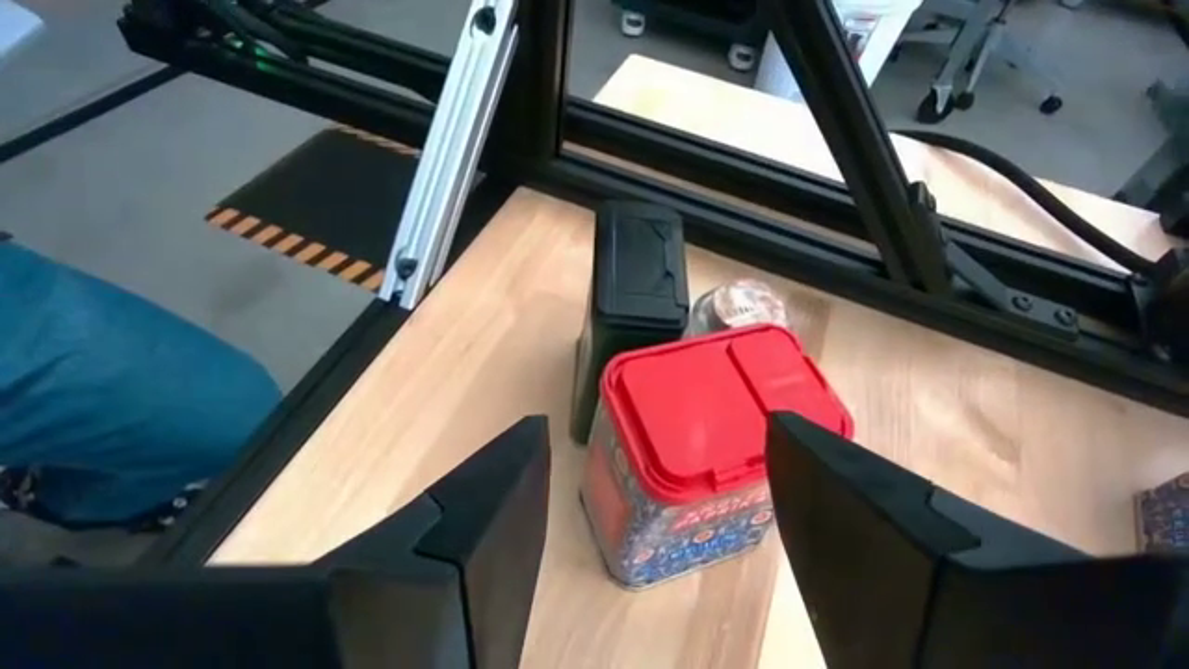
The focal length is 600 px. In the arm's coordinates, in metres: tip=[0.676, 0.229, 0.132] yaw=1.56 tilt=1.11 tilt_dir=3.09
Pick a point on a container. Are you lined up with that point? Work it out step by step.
Container: at (675, 476)
Where the gripper would land if lowered vertically: (598, 644)
Error right in the picture ~ 0.013 m
Error up in the picture ~ 0.017 m
Picture right, in the arm's axes = (cos(yaw), sin(yaw)) = (cos(1.56), sin(1.56)) = (0.011, 1.000)
Picture up, in the arm's axes = (-sin(yaw), cos(yaw)) = (-1.000, 0.011)
Move = error right * picture right + error up * picture up = 0.013 * (0.011, 1.000) + 0.017 * (-1.000, 0.011) = (-0.017, 0.013) m
Goal = tip + move = (0.676, 0.229) + (-0.017, 0.013) = (0.659, 0.242) m
Distance to move = sqrt((-0.017)**2 + 0.013**2) = 0.021 m
Lined up (within 0.02 m)? 0.021 >= 0.02, so no
